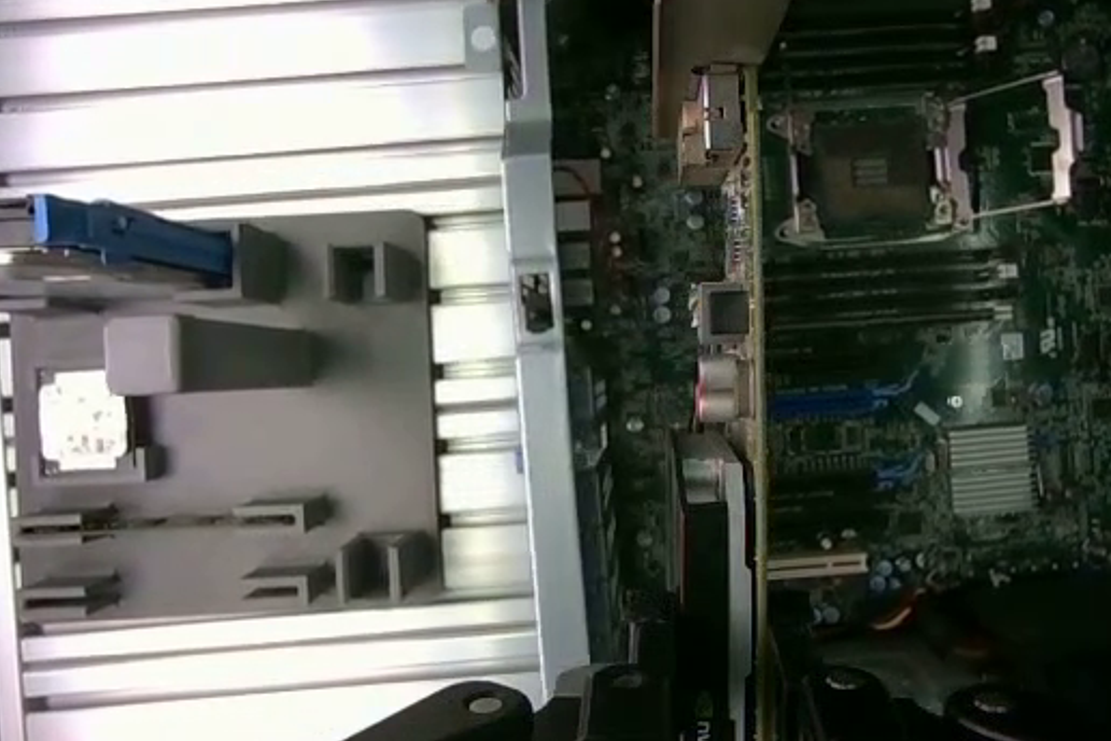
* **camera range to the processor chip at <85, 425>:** 42.5 centimetres
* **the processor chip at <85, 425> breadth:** 4.5 centimetres
